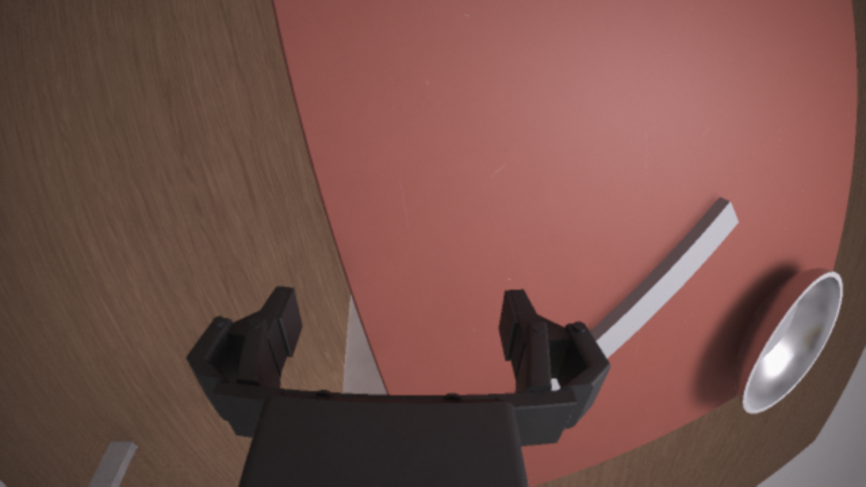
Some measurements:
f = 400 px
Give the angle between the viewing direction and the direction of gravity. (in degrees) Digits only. 24
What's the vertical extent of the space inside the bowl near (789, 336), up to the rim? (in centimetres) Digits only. 4.5
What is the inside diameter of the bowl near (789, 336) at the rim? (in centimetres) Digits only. 16.2
